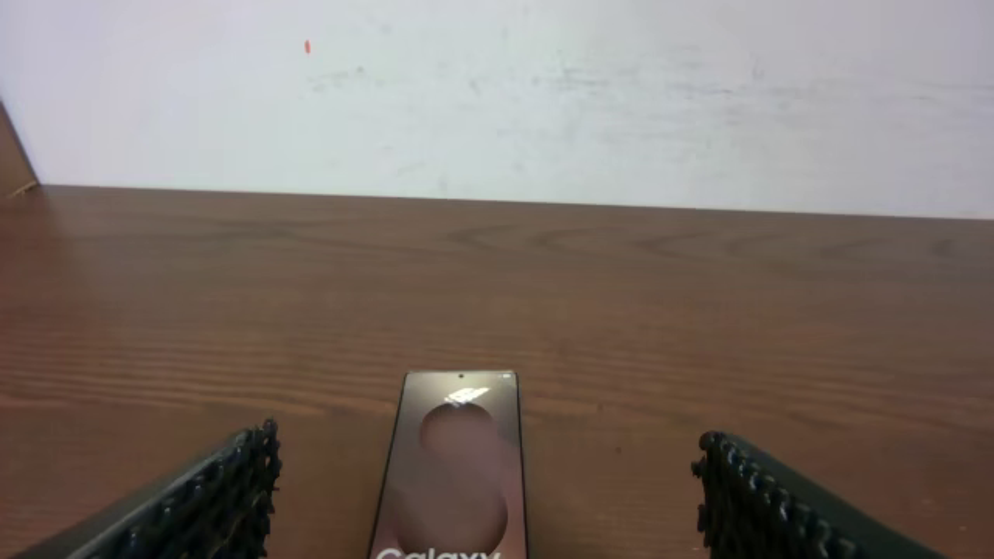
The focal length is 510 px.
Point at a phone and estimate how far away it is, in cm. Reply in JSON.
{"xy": [451, 511], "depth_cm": 26.0}
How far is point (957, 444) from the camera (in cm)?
31.9
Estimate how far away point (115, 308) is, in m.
0.399
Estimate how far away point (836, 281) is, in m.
0.490
